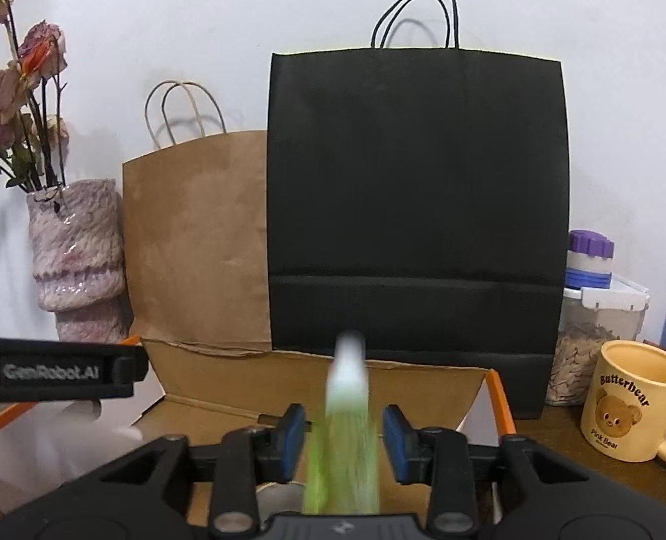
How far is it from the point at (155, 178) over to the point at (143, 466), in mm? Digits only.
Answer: 387
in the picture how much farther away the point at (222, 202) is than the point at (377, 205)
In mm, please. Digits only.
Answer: 70
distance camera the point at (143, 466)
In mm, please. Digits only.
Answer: 72
